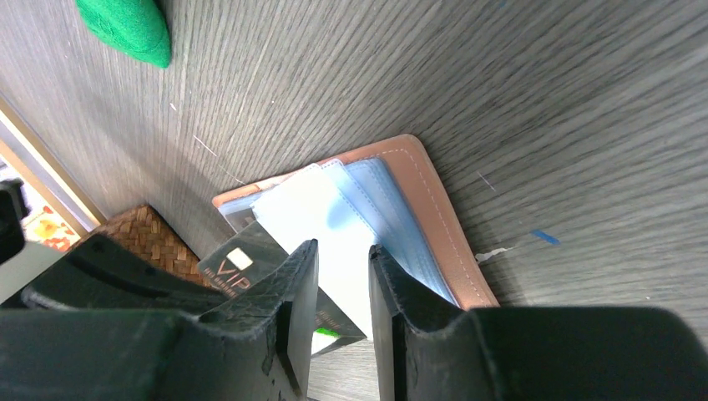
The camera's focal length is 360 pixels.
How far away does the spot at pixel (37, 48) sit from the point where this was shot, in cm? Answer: 24.8 centimeters, roughly.
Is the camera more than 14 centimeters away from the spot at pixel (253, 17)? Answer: no
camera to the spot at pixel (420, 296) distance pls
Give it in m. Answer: 0.087 meters from the camera.
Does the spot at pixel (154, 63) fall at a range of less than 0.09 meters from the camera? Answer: no
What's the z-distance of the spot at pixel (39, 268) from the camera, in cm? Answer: Roughly 18.5 centimeters.
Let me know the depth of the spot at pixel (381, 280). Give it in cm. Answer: About 10.1 centimeters.
